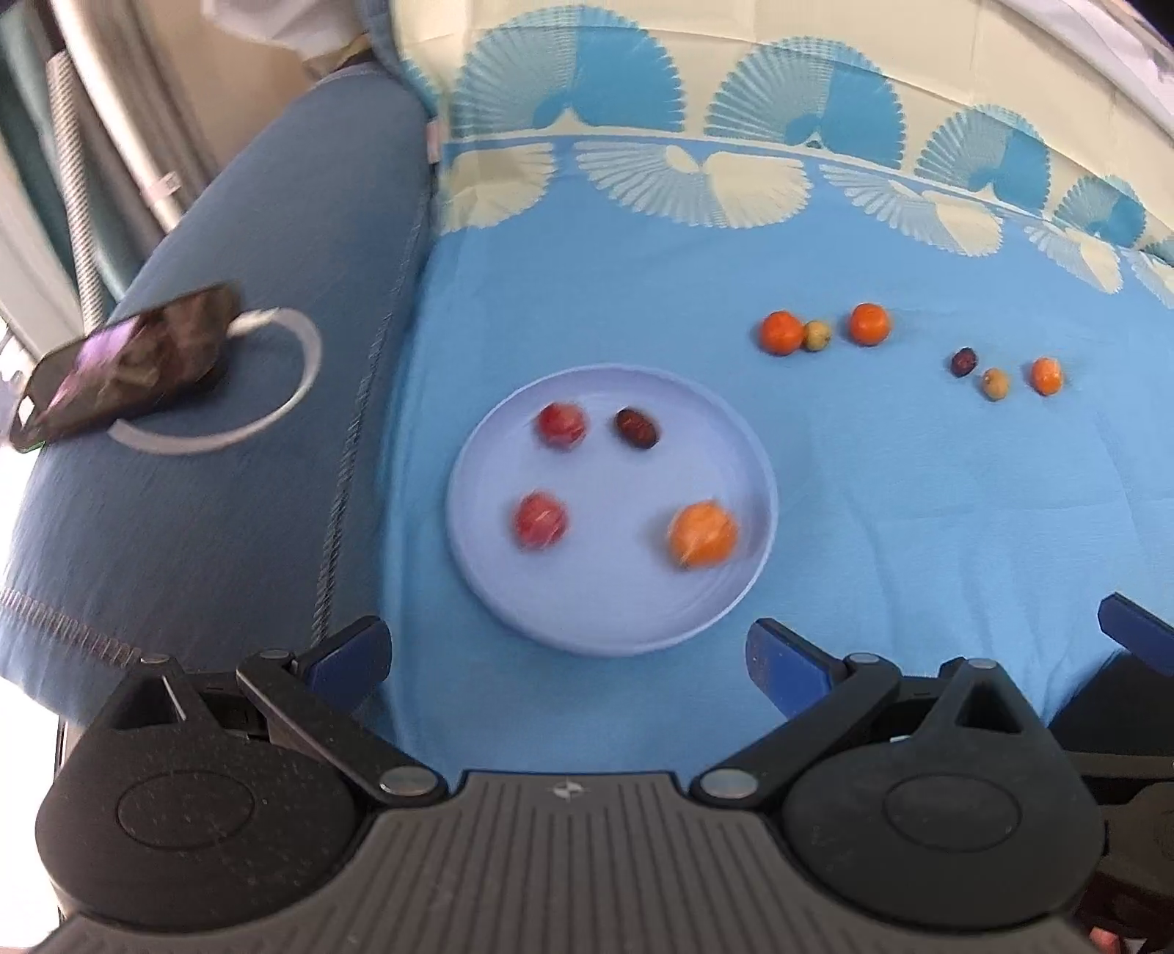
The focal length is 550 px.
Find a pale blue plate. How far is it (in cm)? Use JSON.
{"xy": [624, 595], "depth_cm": 32.0}
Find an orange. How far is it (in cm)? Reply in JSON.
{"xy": [701, 534], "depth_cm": 30.6}
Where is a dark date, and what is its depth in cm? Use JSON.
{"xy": [637, 428], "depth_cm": 36.3}
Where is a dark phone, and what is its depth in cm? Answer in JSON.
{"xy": [124, 364], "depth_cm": 21.2}
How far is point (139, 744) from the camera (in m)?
0.053
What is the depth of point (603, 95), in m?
0.502
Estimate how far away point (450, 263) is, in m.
0.485
